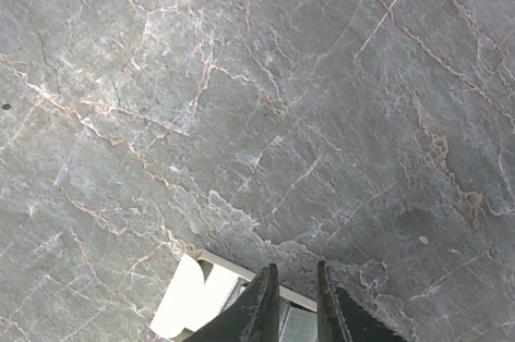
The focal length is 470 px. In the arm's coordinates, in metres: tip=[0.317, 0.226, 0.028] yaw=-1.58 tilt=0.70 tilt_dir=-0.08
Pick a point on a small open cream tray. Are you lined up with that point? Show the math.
Small open cream tray: pixel (189, 291)
Going straight down, the gripper lands at: (294, 258)
Offset right in the picture: about -0.035 m
Offset up in the picture: about -0.006 m
Picture right, in the arm's axes = (cos(yaw), sin(yaw)) = (cos(-1.58), sin(-1.58)) = (-0.009, -1.000)
Picture up, in the arm's axes = (-sin(yaw), cos(yaw)) = (1.000, -0.009)
Move = offset right * picture right + offset up * picture up = -0.035 * (-0.009, -1.000) + (-0.006) * (1.000, -0.009) = (-0.006, 0.035) m
Target = tip + move = (0.317, 0.226) + (-0.006, 0.035) = (0.311, 0.261) m
Length of the move = sqrt((-0.006)^2 + 0.035^2) = 0.036 m
Lined up (within 0.02 m)? 0.036 >= 0.02, so no
